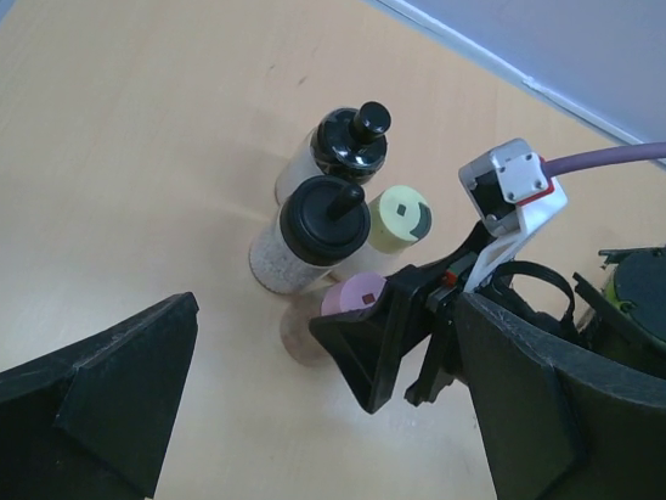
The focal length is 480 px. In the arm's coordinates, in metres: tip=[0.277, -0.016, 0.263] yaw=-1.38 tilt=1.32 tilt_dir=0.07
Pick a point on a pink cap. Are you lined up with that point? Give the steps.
Pink cap: pixel (356, 292)
Where the gripper would land, going straight down: (202, 390)
Offset right in the picture ~ 0.081 m
Offset up in the picture ~ 0.056 m
Picture right, in the arm's axes = (cos(yaw), sin(yaw)) = (cos(-1.38), sin(-1.38)) = (0.190, -0.982)
Picture up, in the arm's axes = (-sin(yaw), cos(yaw)) = (0.982, 0.190)
Move = offset right * picture right + offset up * picture up = 0.081 * (0.190, -0.982) + 0.056 * (0.982, 0.190) = (0.070, -0.069) m
Target = tip + move = (0.277, -0.016) + (0.070, -0.069) = (0.347, -0.085) m
Distance to move = sqrt(0.070**2 + (-0.069)**2) = 0.098 m
Lined up (within 0.02 m)? 0.098 >= 0.02, so no
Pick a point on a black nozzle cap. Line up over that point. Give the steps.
Black nozzle cap: pixel (370, 124)
Where the gripper would land, going straight down: (202, 390)
Offset right in the picture ~ 0.073 m
Offset up in the picture ~ 0.163 m
Picture right, in the arm's axes = (cos(yaw), sin(yaw)) = (cos(-1.38), sin(-1.38)) = (0.190, -0.982)
Picture up, in the arm's axes = (-sin(yaw), cos(yaw)) = (0.982, 0.190)
Move = offset right * picture right + offset up * picture up = 0.073 * (0.190, -0.982) + 0.163 * (0.982, 0.190) = (0.174, -0.041) m
Target = tip + move = (0.277, -0.016) + (0.174, -0.041) = (0.451, -0.057) m
Distance to move = sqrt(0.174**2 + (-0.041)**2) = 0.179 m
Lined up before moving (within 0.02 m)? 0.179 >= 0.02, so no
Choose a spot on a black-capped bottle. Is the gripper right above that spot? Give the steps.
Black-capped bottle: pixel (345, 149)
Where the gripper would land, going straight down: (202, 390)
Offset right in the picture ~ 0.068 m
Offset up in the picture ~ 0.160 m
Picture right, in the arm's axes = (cos(yaw), sin(yaw)) = (cos(-1.38), sin(-1.38)) = (0.190, -0.982)
Picture up, in the arm's axes = (-sin(yaw), cos(yaw)) = (0.982, 0.190)
Move = offset right * picture right + offset up * picture up = 0.068 * (0.190, -0.982) + 0.160 * (0.982, 0.190) = (0.170, -0.036) m
Target = tip + move = (0.277, -0.016) + (0.170, -0.036) = (0.447, -0.052) m
Distance to move = sqrt(0.170**2 + (-0.036)**2) = 0.174 m
Lined up (within 0.02 m)? 0.174 >= 0.02, so no
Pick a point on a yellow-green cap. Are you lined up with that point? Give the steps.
Yellow-green cap: pixel (402, 219)
Where the gripper would land, going straight down: (202, 390)
Offset right in the picture ~ 0.119 m
Offset up in the picture ~ 0.117 m
Picture right, in the arm's axes = (cos(yaw), sin(yaw)) = (cos(-1.38), sin(-1.38)) = (0.190, -0.982)
Picture up, in the arm's axes = (-sin(yaw), cos(yaw)) = (0.982, 0.190)
Move = offset right * picture right + offset up * picture up = 0.119 * (0.190, -0.982) + 0.117 * (0.982, 0.190) = (0.138, -0.095) m
Target = tip + move = (0.277, -0.016) + (0.138, -0.095) = (0.415, -0.111) m
Distance to move = sqrt(0.138**2 + (-0.095)**2) = 0.168 m
Lined up (within 0.02 m)? 0.168 >= 0.02, so no
